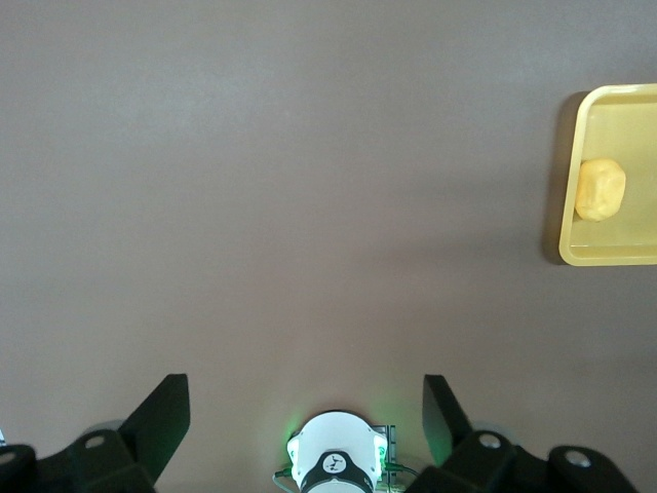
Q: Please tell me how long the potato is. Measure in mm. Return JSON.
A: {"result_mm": 91}
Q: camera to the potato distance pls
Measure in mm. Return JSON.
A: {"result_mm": 562}
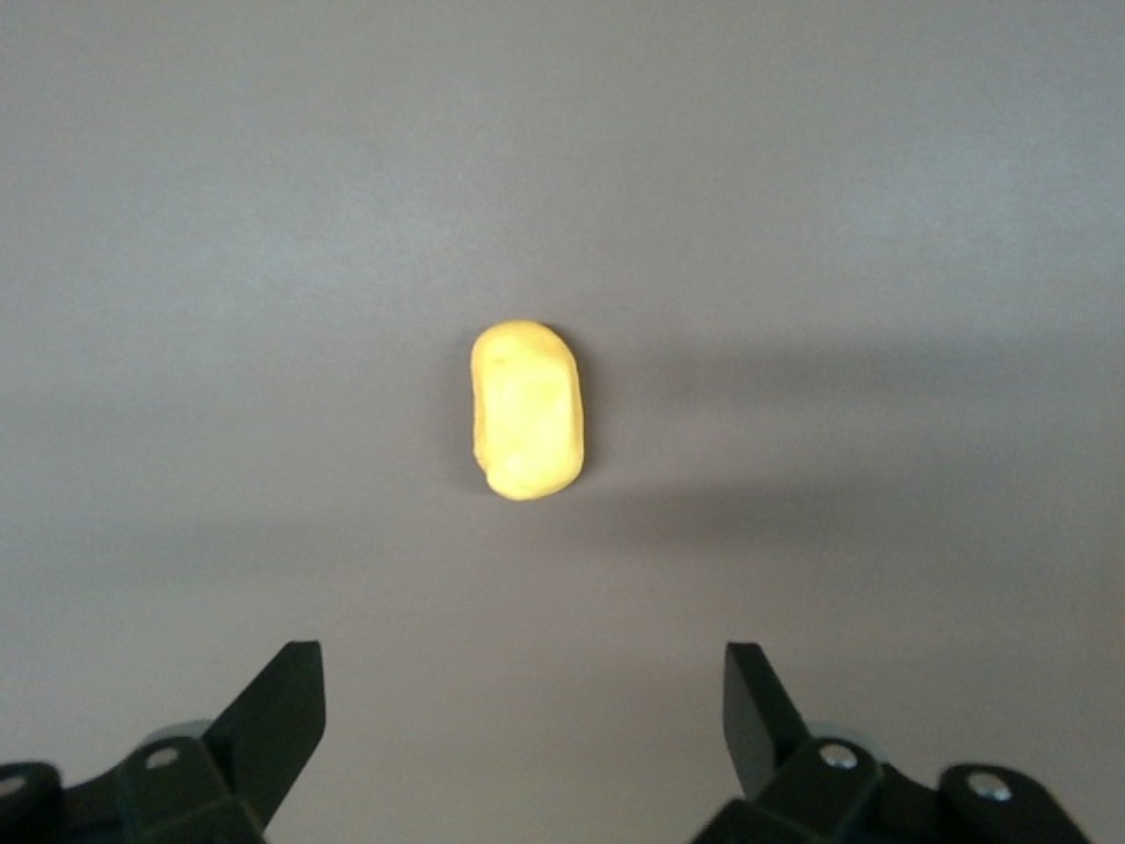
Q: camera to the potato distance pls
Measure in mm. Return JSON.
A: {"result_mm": 331}
